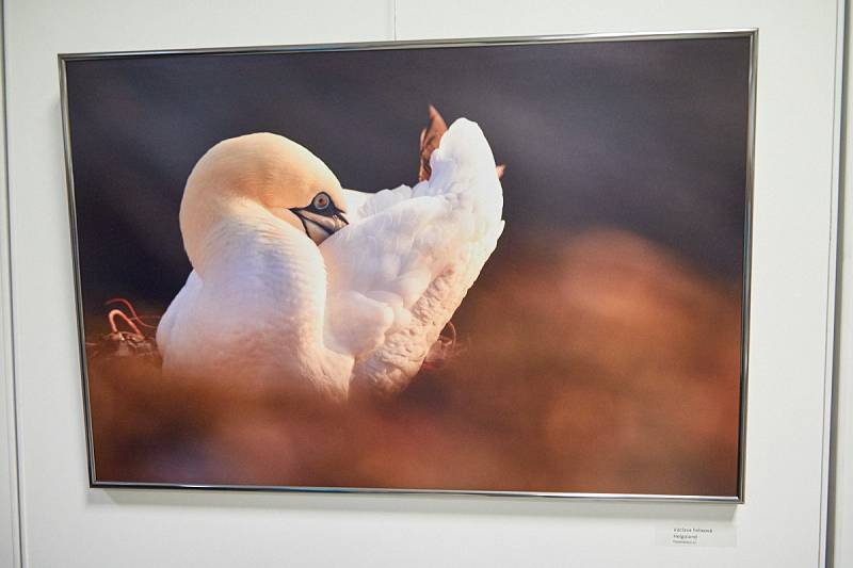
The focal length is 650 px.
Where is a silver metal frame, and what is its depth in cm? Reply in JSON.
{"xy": [431, 45], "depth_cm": 83.4}
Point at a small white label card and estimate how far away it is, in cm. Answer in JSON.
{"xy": [695, 535], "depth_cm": 87.7}
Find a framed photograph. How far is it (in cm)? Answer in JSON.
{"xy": [416, 264], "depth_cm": 84.6}
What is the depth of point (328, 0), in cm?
86.7
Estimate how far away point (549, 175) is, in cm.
83.9
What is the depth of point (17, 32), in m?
0.90
